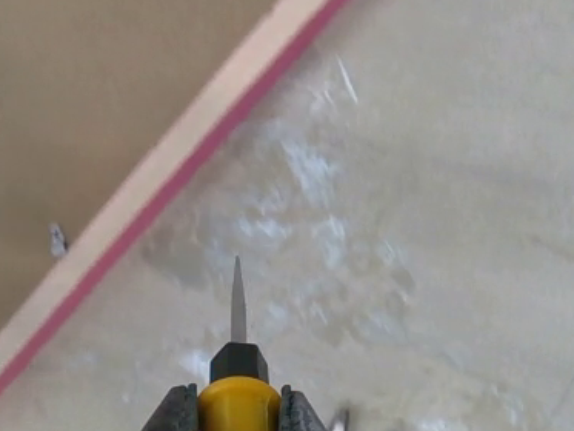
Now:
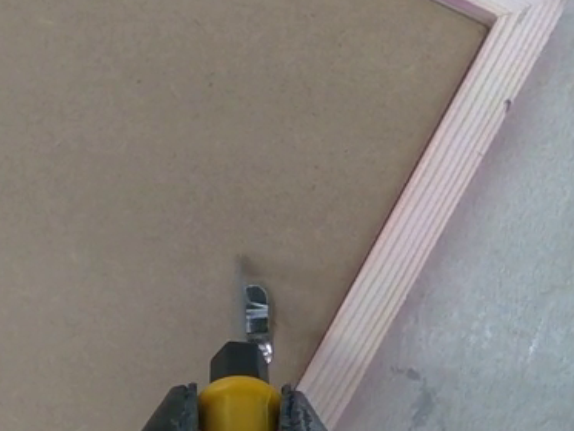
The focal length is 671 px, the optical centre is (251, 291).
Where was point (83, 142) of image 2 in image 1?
out of view
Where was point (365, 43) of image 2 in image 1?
out of view
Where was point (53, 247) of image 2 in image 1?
out of view
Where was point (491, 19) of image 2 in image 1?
out of view
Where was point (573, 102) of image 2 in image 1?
out of view
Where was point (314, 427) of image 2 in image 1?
on the gripper
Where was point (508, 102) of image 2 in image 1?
out of view
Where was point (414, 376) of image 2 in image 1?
out of view
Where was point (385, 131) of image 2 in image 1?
out of view
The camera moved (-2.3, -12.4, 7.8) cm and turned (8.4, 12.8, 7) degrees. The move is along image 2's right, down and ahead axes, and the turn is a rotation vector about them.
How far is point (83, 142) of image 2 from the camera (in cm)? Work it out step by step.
In image 1: out of view, so can't triangulate
Estimated depth ≈ 20.5 cm
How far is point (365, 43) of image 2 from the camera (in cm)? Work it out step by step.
In image 1: out of view, so can't triangulate
Estimated depth ≈ 20.1 cm
